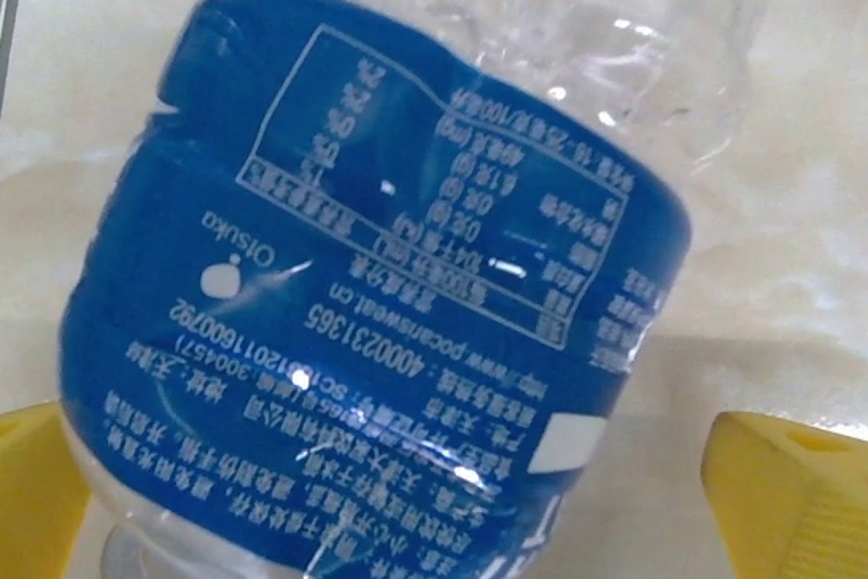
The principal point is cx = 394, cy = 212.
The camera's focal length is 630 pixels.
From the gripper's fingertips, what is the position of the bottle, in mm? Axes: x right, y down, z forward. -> (-1, -31, -40)
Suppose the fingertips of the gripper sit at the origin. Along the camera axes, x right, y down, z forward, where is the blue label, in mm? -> (-3, -28, -40)
